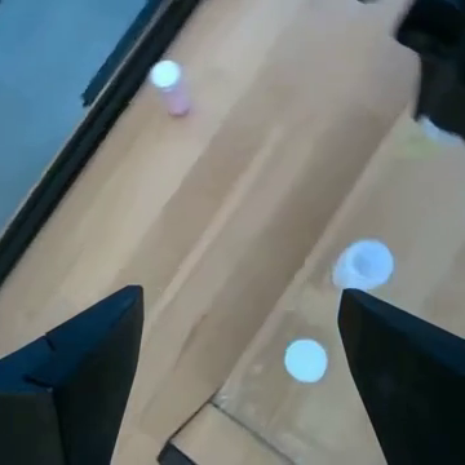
jaw alignment to the pink bottle located at (165,72)	left by 5 cm / up by 7 cm
remaining stroke from the fingertips to the pink bottle located at (165,72)	31 cm
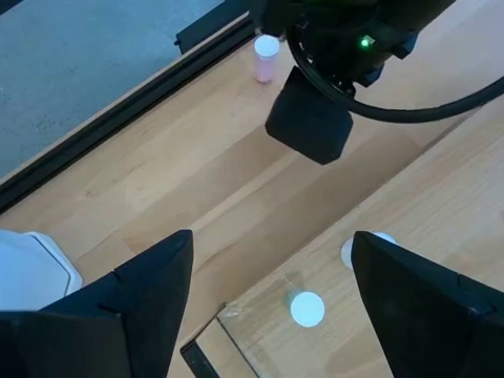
jaw alignment to the white plant pot located at (34,277)	left by 19 cm / down by 12 cm
remaining stroke from the fingertips to the white plant pot located at (34,277)	16 cm
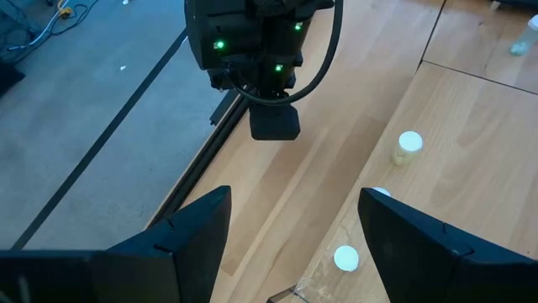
remaining stroke from the fingertips to the white bottle located at (408,148)	21 cm
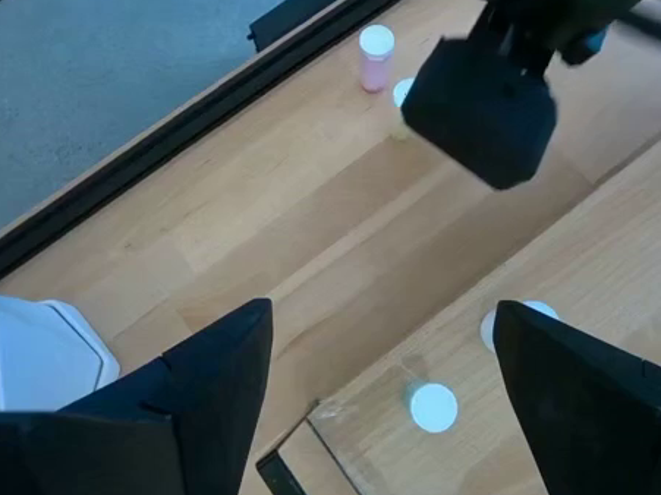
remaining stroke from the fingertips to the white plant pot located at (50,359)	15 cm
